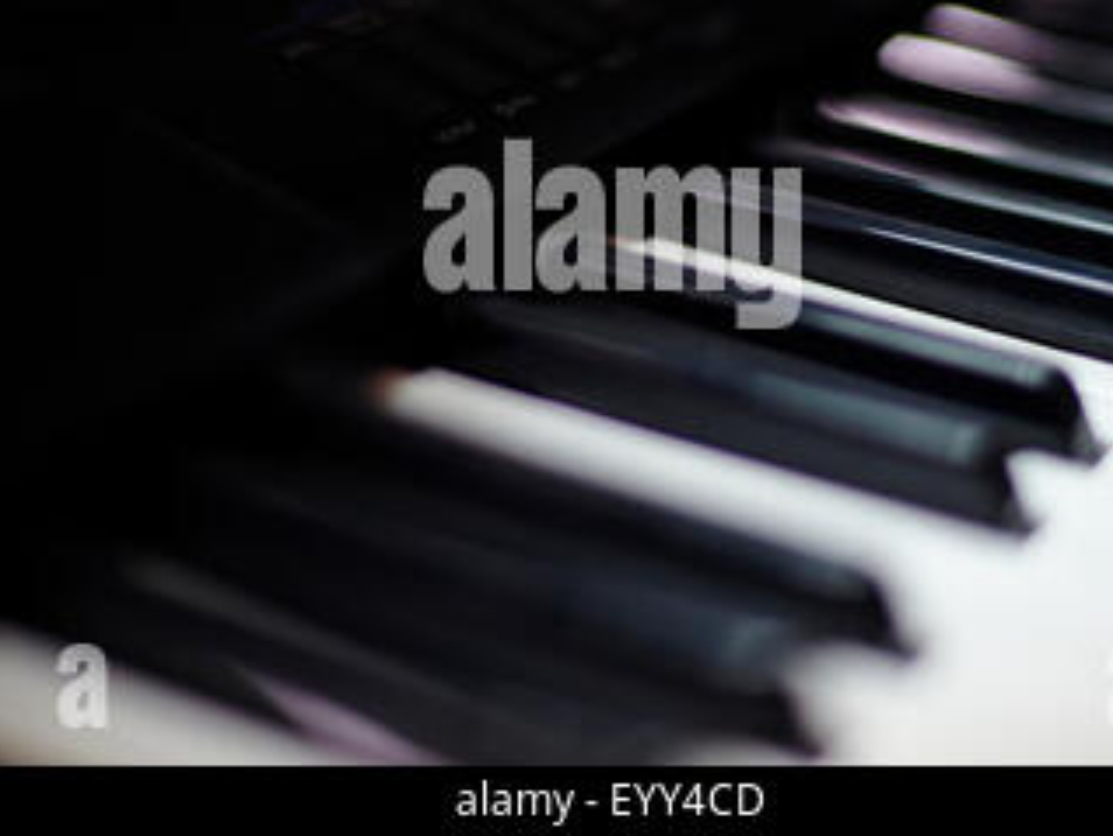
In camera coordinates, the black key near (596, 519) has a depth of 0.328 m.
